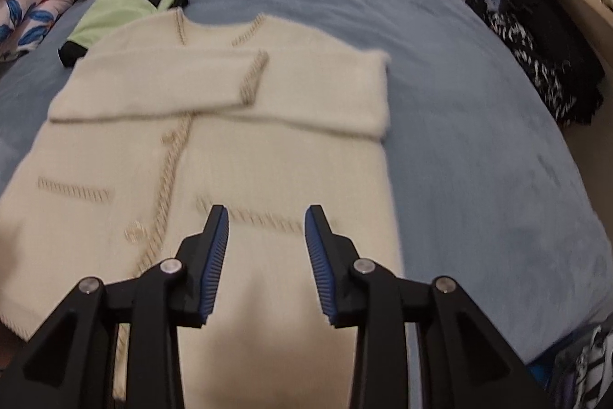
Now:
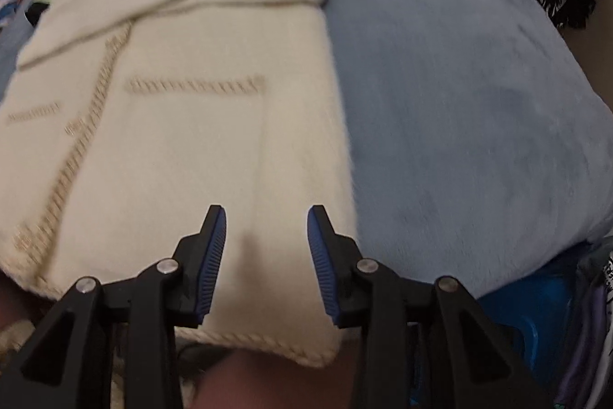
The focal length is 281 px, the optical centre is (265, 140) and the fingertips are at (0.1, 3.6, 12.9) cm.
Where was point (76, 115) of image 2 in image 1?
[137, 221]
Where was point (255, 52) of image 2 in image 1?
[326, 192]
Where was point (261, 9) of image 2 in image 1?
[326, 136]
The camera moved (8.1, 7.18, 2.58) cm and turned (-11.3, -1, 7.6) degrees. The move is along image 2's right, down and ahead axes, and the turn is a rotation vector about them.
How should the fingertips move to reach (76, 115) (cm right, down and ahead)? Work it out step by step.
Match in image 1: (137, 221)
Lens distortion: too large to triangulate
Depth ≈ 25.0 cm
Right of the camera ≈ -20.3 cm
Down from the camera ≈ -2.6 cm
Offset = (right, down, depth) - fingertips = (-20.3, -2.6, 25.0) - (0.1, 3.6, 12.9) = (-20.4, -6.2, 12.1) cm
Between the fingers? no
